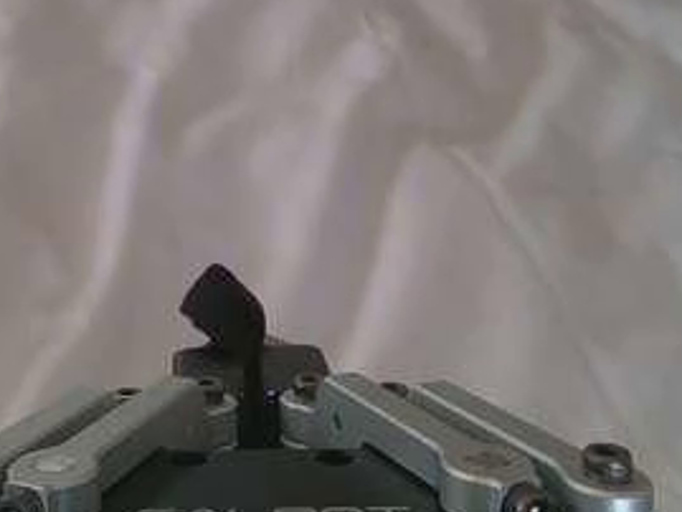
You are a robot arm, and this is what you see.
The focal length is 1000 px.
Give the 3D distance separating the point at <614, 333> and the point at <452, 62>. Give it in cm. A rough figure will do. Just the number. 34
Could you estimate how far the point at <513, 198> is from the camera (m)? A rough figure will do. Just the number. 0.55
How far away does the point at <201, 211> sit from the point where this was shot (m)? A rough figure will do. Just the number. 0.44
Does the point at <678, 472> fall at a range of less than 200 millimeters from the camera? no
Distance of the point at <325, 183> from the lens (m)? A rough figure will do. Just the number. 0.50
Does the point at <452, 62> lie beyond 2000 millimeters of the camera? no
